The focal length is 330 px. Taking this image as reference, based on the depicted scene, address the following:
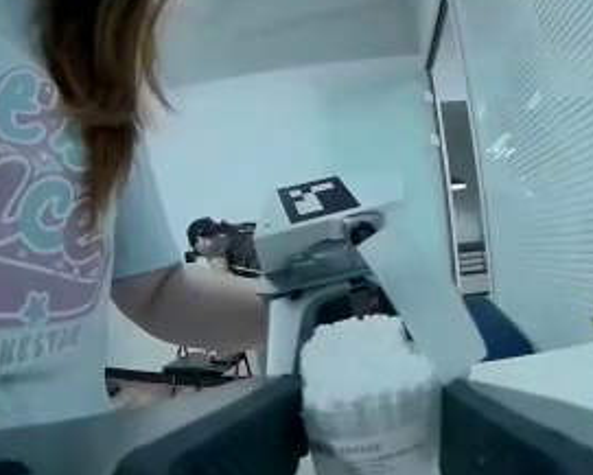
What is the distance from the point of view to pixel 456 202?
2009 millimetres

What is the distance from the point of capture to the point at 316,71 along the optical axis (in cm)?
237.7

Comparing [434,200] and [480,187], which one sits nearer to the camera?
[480,187]

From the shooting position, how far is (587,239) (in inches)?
20.99

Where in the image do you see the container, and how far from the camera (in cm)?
(373, 465), 8.8 cm

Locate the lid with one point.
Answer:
[421,298]

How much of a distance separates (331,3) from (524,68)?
2258 millimetres

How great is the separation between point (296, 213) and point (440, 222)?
2053 millimetres

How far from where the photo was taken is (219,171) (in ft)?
8.446

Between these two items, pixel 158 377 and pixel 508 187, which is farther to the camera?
pixel 158 377

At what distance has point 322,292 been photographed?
186mm

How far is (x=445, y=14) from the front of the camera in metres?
1.496

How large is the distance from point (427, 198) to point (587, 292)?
1600 millimetres

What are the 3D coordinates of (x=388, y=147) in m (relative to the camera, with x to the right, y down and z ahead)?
(0.623, -0.624, 2.167)

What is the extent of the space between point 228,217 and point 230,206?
0.084 metres

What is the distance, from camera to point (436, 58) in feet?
6.242

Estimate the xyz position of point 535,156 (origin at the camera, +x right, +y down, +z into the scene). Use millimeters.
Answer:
(652, -224, 745)

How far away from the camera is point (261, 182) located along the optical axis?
245.4 cm

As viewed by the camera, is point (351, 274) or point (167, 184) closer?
point (351, 274)
